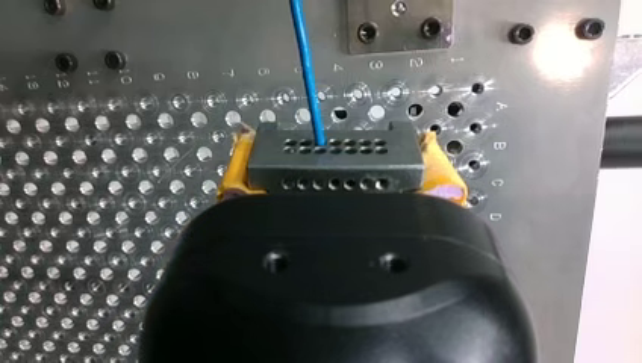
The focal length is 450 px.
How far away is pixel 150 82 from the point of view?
255mm

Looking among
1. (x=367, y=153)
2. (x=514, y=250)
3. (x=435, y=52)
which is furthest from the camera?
(x=514, y=250)

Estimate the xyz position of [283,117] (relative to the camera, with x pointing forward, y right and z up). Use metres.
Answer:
(0.250, -0.020, 0.038)

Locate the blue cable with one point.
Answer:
[308, 68]

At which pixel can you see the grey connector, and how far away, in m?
[333, 173], 0.121 m

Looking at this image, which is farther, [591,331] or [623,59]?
[591,331]

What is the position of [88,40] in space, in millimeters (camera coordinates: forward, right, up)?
(253, -129, 81)

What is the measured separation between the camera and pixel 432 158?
5.15 inches

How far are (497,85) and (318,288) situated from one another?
0.192m

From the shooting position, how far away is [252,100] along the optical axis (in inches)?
9.84

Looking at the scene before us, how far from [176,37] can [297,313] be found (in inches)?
8.50

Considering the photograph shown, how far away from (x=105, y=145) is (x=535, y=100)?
0.241m

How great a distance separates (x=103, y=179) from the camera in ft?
0.917

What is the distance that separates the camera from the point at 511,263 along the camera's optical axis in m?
0.256

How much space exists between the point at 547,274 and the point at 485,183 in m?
0.064

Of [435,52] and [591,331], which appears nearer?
[435,52]

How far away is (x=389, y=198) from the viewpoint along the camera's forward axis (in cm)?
9.1

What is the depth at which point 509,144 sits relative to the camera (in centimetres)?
23.6

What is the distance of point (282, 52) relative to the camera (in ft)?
0.783
